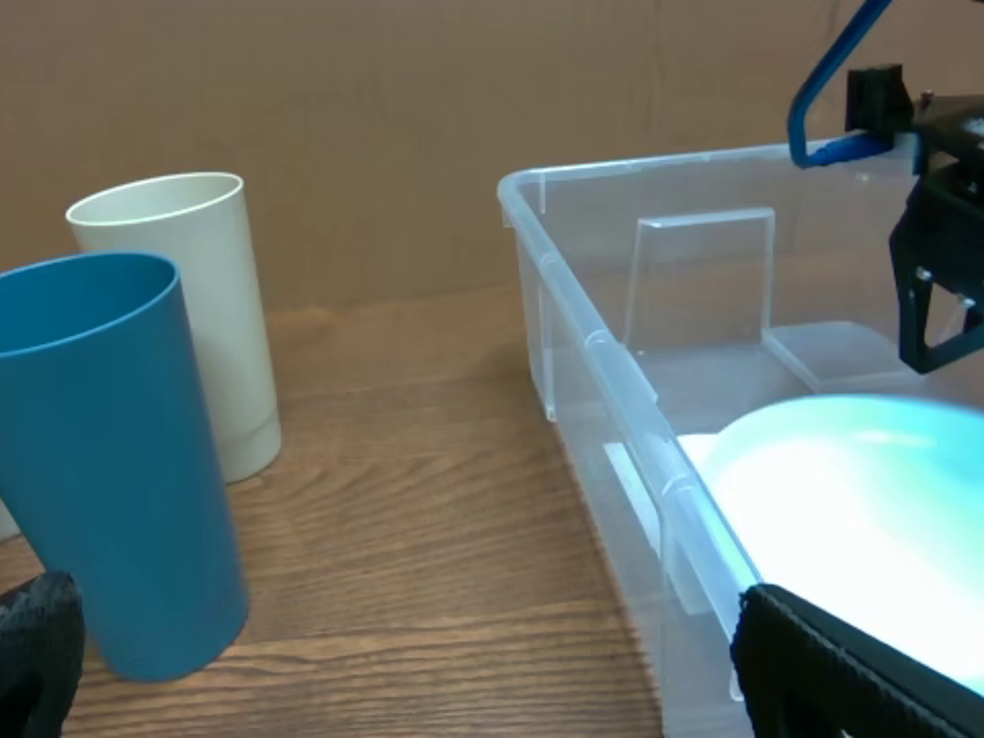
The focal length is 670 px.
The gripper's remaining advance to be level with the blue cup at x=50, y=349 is 11.1 centimetres.
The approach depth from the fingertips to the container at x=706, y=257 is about 36.2 centimetres.
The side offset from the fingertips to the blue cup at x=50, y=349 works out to 10.9 centimetres to the left.
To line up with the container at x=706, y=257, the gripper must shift right.
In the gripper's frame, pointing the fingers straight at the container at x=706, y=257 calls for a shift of 19.4 centimetres to the right and 5.5 centimetres down.
